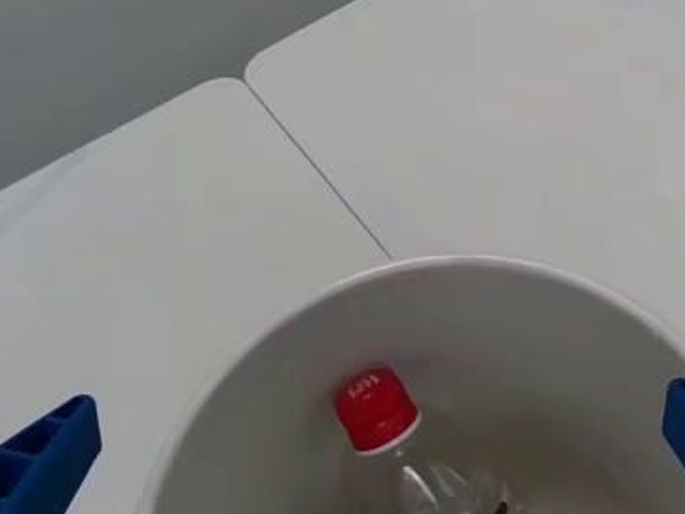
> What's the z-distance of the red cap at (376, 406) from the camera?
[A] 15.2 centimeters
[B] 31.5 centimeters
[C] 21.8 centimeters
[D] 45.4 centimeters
B
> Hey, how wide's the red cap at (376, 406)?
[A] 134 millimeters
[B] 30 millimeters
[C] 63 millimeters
B
